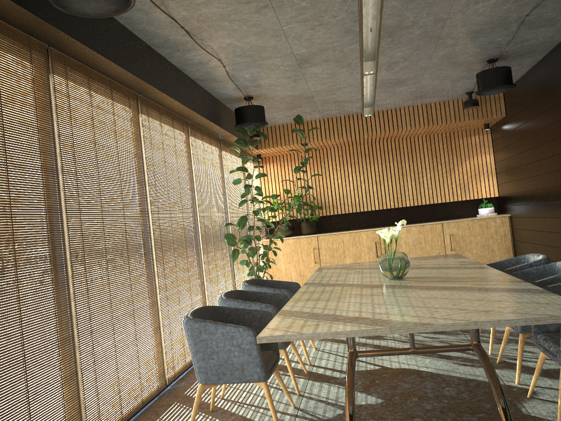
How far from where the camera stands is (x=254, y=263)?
28.3 ft

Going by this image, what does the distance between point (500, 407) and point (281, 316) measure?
1.43m

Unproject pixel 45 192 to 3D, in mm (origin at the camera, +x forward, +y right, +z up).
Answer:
(3422, -1654, 129)

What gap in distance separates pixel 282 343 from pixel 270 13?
119 inches

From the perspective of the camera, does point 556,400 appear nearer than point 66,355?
No

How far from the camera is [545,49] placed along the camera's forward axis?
648cm

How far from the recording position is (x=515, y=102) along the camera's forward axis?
823 cm

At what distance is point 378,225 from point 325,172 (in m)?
1.62

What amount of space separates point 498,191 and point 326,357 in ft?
20.4

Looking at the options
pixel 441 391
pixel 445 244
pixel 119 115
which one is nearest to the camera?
pixel 441 391

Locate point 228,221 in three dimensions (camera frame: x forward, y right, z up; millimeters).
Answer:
(7862, -847, -182)

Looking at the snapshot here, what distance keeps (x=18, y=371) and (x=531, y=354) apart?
4524 mm

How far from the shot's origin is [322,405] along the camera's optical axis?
4.09m

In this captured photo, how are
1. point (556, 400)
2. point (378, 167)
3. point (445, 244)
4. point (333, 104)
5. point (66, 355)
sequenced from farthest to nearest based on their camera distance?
point (378, 167) → point (445, 244) → point (333, 104) → point (556, 400) → point (66, 355)

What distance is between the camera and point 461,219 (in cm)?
941

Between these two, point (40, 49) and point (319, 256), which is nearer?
point (40, 49)

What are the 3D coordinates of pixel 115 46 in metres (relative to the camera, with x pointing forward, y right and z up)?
(4.18, -1.42, 1.41)

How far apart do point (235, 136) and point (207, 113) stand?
1.38 m

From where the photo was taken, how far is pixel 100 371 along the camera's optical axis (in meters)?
3.84

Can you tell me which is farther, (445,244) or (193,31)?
(445,244)

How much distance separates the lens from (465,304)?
3053 mm

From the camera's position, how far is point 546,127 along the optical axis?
7.02 m

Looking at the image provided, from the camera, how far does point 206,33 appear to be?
4772 mm
